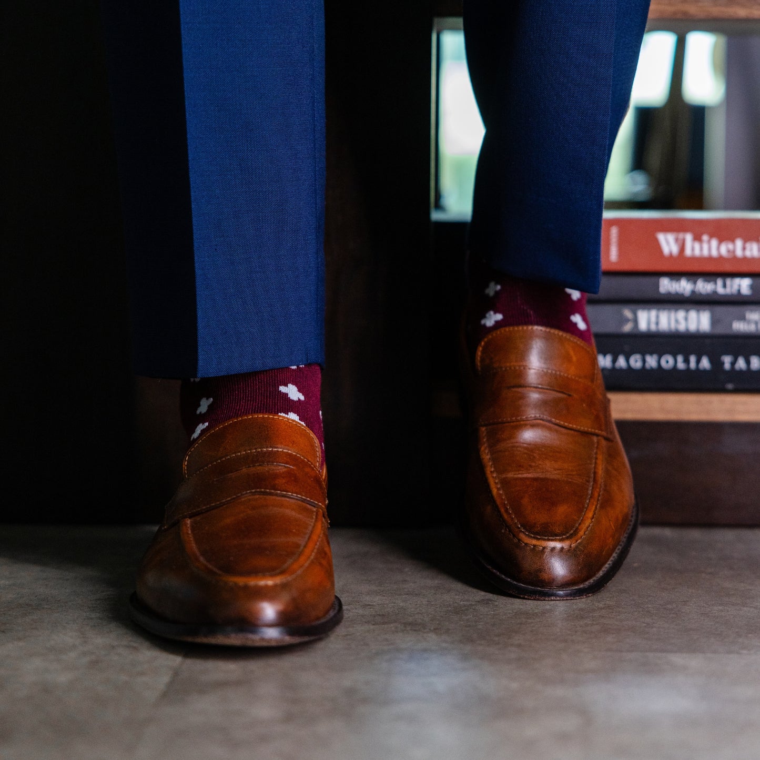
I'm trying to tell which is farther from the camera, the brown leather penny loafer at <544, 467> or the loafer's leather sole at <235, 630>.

The brown leather penny loafer.

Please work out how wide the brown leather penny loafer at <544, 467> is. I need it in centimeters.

9.3 cm.

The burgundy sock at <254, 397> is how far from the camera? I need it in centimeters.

69.6 cm.

